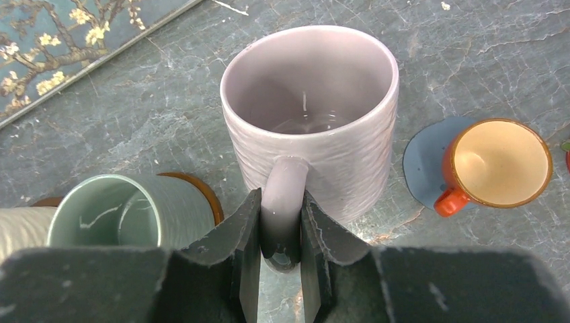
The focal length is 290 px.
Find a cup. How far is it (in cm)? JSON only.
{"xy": [497, 159], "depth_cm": 23.6}
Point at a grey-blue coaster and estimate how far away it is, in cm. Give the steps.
Pixel: (428, 144)
Opposite edges: (413, 196), (448, 118)
Span in the image = sqrt((448 - 413)**2 + (196 - 118)**2) = 85 px
Real span ~ 7.9 cm
Depth = focal length * real span / span in the image = 290 * 7.9 / 85 = 27.0 cm
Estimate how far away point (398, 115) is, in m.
0.28
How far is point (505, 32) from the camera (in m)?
0.27
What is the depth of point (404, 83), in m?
0.28
